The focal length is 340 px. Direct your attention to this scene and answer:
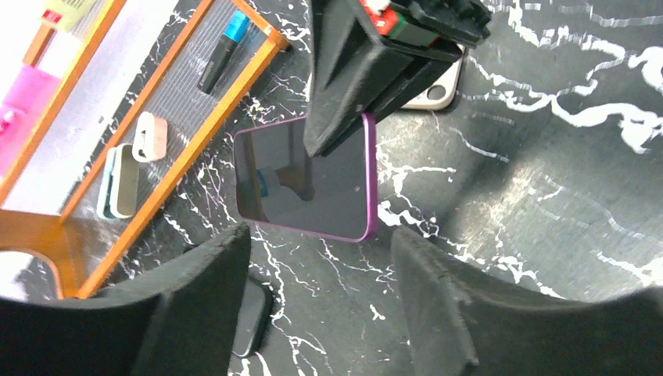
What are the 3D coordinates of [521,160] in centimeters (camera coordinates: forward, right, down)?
(24.9, 14.5, -2.2)

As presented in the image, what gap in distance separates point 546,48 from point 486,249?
16.0 centimetres

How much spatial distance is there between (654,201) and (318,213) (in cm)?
20.8

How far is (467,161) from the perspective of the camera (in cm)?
26.9

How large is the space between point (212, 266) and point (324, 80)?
11.0cm

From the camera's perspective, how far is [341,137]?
17.8 cm

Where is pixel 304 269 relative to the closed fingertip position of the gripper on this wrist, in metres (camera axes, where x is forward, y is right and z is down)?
(0.179, -0.018, 0.058)

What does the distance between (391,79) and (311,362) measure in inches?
10.27

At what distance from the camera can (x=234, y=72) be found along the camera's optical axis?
418 millimetres

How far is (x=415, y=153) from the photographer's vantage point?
0.293 meters

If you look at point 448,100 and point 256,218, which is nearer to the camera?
point 256,218

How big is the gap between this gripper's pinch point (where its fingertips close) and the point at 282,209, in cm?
8.2

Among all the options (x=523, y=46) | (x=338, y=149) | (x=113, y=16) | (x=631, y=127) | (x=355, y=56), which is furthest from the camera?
(x=113, y=16)

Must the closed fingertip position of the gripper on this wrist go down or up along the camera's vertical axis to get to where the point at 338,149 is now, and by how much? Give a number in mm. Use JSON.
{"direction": "up", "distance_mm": 40}

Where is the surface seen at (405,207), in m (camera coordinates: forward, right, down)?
(0.288, 0.068, 0.014)

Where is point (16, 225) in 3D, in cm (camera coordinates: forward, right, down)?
(51.4, -47.6, 5.3)

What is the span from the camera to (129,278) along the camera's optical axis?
0.478m

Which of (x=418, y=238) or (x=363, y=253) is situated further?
(x=363, y=253)

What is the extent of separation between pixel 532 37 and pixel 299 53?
23.4 centimetres

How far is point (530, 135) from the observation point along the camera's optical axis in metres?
0.249

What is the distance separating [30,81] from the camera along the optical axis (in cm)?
35.8

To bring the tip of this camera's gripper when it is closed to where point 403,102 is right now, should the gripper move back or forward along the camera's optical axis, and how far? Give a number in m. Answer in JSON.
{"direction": "forward", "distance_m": 0.026}

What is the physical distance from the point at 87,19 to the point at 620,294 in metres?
0.506

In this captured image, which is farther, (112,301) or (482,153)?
(482,153)

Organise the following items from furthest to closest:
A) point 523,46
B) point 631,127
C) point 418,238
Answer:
point 523,46 > point 631,127 > point 418,238

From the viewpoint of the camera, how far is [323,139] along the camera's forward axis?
17.8 centimetres

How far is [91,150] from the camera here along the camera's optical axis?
61.5 centimetres
